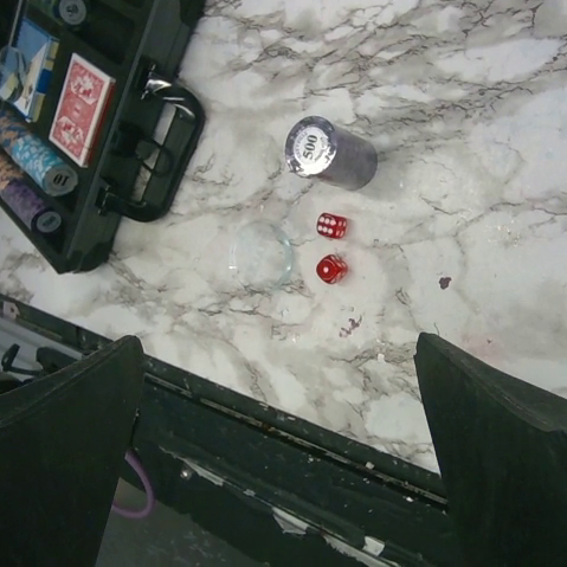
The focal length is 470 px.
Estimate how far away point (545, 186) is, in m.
0.292
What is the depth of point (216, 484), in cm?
45.8
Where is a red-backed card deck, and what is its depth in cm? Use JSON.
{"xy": [87, 90], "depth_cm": 43.9}
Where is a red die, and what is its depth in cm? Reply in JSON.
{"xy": [332, 226], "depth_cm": 35.6}
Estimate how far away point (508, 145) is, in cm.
30.2
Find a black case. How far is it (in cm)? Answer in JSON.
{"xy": [134, 39], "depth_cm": 40.9}
